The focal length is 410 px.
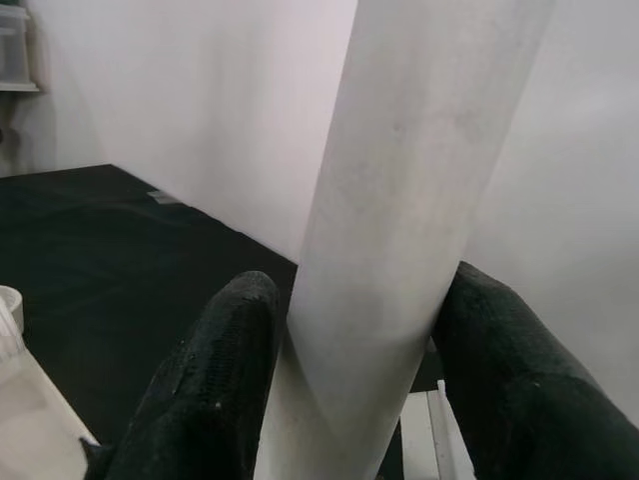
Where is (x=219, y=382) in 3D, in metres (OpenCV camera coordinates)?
(-0.015, 0.021, 0.062)

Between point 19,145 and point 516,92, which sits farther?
point 19,145

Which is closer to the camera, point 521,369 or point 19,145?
point 521,369

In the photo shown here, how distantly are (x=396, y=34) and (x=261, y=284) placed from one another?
0.054m

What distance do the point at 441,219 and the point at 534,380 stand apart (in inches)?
1.08

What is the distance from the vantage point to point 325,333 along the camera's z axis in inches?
3.08

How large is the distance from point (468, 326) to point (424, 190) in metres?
0.027

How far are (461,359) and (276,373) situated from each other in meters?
0.042

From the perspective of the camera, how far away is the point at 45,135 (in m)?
0.891

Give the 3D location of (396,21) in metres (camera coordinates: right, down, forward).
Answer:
(0.012, -0.032, 0.062)

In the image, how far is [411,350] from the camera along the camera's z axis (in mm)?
80

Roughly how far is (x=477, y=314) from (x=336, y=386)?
1.18 inches

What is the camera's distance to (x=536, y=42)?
0.064 meters

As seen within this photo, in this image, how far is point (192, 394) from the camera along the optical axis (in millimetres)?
60

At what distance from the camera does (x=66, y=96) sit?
830 millimetres

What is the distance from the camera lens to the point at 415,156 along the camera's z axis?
65 millimetres

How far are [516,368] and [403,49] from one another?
1.99 inches

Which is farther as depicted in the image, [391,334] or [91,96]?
[91,96]

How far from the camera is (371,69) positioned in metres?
0.065

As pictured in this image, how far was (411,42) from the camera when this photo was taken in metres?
0.061

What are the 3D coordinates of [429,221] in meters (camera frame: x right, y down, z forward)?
(0.018, -0.003, 0.068)
